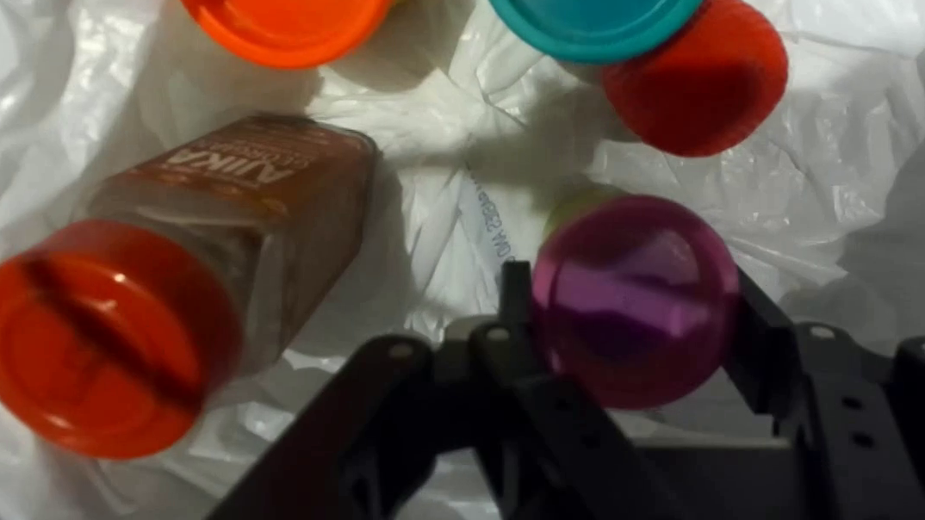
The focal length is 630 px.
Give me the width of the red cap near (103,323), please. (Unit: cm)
4.1 cm
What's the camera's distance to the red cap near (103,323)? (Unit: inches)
4.3 in
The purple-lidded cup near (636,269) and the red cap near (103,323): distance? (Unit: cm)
10.9 cm
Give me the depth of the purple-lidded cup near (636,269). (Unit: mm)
152 mm
